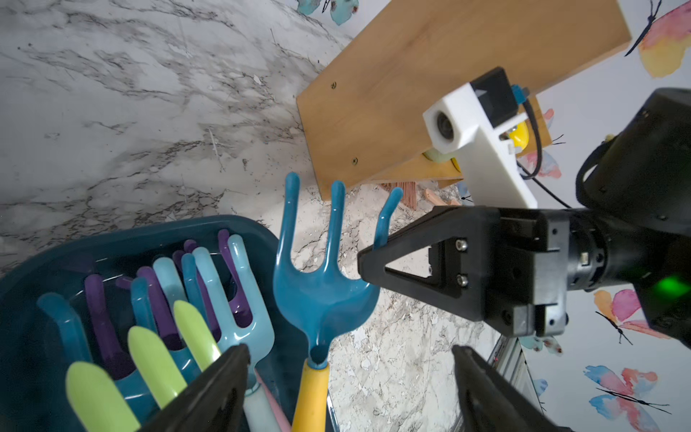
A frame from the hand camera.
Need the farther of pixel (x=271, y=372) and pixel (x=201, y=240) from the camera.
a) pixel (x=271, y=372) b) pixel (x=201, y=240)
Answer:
a
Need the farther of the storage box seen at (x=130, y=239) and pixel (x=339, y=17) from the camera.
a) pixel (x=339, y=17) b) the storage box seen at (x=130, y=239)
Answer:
a
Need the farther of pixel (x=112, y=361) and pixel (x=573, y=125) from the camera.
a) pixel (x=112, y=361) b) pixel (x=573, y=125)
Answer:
b
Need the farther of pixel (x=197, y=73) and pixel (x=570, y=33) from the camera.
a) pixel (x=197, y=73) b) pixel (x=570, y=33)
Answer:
a
